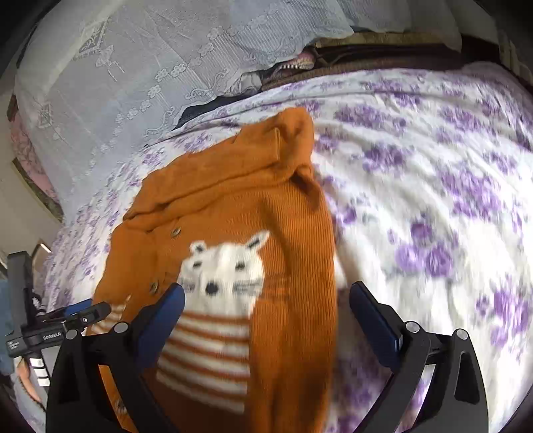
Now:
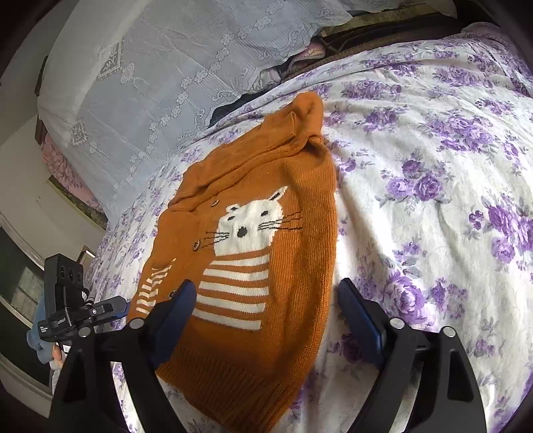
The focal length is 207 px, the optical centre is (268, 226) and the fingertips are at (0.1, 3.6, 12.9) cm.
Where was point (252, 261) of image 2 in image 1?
[226, 329]
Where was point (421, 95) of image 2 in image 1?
[428, 136]
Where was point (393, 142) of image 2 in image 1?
[399, 193]
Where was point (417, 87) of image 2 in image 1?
[422, 124]
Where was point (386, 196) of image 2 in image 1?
[394, 268]
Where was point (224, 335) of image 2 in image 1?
[198, 409]
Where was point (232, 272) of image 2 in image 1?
[200, 337]
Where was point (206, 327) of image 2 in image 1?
[174, 400]
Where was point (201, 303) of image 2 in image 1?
[165, 368]
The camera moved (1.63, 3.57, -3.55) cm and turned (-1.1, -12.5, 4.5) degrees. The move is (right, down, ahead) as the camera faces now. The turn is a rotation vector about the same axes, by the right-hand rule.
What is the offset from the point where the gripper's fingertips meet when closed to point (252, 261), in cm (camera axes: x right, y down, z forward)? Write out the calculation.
Match in image 1: (226, 329)
Lens distortion: too large to triangulate
Estimated depth ≈ 14.6 cm
Right of the camera = (x - centre x) * depth / focal length = (252 - 268) * 14.6 / 207 = -1.1 cm
Down from the camera = (y - centre y) * depth / focal length = (261 - 226) * 14.6 / 207 = 2.5 cm
From the fingertips = (right, down, depth) - fingertips = (-1.1, 2.5, 14.6) - (0.1, 3.6, 12.9) = (-1.2, -1.1, 1.7) cm
Between the fingers? no
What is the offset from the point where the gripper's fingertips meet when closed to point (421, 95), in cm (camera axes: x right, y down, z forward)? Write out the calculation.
Match in image 1: (428, 136)
Lens distortion: significant, but it mostly cancels in the depth
With the camera's turn undone = (428, 136) rotated by (1.1, 12.5, -4.5) degrees = (508, 92)
Shift in x = 508 - 421 = 87 px
Pixels from centre = 508 - 268 = 240 px
Depth = (focal length * move right - pixels from centre * move ahead) / shift = (207 * 1.63 - 240 * (-3.55)) / 87 = (337.41 - (-852)) / 87 = 1189.41 / 87 = 13.7 cm
Right of the camera ≈ 16.1 cm
Down from the camera ≈ -13.8 cm
From the fingertips = (right, down, depth) - fingertips = (16.1, -13.8, 13.7) - (0.1, 3.6, 12.9) = (16.0, -17.4, 0.8) cm
Between the fingers? no
